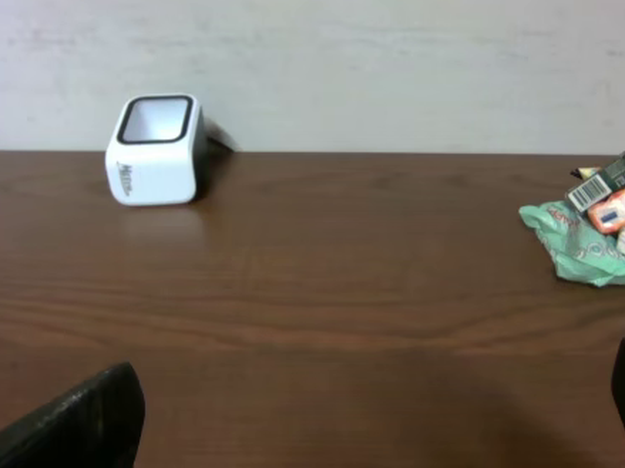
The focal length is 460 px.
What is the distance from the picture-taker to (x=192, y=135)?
49.7cm

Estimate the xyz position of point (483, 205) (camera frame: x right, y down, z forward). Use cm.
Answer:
(18.3, -3.1, 47.8)

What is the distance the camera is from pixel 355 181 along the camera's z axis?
539 millimetres

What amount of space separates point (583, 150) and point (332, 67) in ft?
1.123

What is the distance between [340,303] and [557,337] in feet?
0.530

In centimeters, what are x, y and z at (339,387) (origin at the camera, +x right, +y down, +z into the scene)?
(1.8, 9.8, 29.6)

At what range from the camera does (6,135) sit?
25.91 inches

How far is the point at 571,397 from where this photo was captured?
0.896 ft

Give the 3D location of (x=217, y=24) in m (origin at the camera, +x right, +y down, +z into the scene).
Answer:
(-0.109, -0.243, 0.543)

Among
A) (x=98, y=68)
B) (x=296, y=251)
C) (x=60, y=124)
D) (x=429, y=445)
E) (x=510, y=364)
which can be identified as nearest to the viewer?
(x=429, y=445)

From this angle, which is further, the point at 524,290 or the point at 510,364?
the point at 524,290

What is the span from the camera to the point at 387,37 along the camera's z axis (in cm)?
52.5

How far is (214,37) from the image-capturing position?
55.2 cm

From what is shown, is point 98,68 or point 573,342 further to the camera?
point 98,68

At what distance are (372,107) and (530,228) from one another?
0.249 m

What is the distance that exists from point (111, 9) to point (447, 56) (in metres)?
0.392

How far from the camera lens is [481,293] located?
1.179 feet

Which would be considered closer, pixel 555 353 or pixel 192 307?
pixel 555 353

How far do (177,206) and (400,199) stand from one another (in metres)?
0.239

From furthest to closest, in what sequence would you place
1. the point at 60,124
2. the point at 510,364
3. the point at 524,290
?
the point at 60,124
the point at 524,290
the point at 510,364

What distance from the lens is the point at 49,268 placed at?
1.411 ft

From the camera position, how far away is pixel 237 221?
47.7 centimetres

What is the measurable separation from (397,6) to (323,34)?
0.296ft
